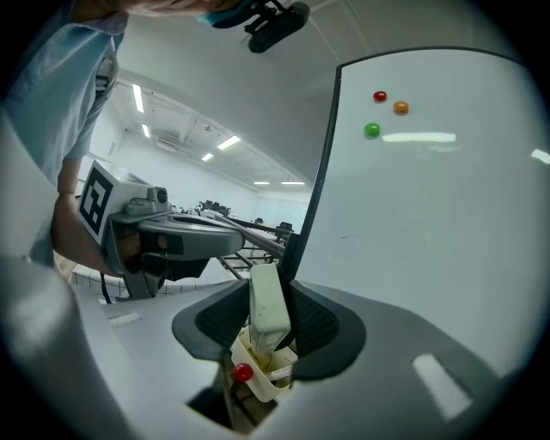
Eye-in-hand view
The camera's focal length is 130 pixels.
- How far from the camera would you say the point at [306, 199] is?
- Roughly 4.75 m from the viewpoint.
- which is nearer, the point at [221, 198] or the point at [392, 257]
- Pretty sure it's the point at [392, 257].
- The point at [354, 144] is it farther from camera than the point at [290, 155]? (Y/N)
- N
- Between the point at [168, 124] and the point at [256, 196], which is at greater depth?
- The point at [256, 196] is the more distant one.
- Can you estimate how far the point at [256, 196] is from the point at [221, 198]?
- I'd say 1.70 m.
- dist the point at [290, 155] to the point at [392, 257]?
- It's about 2.28 m.
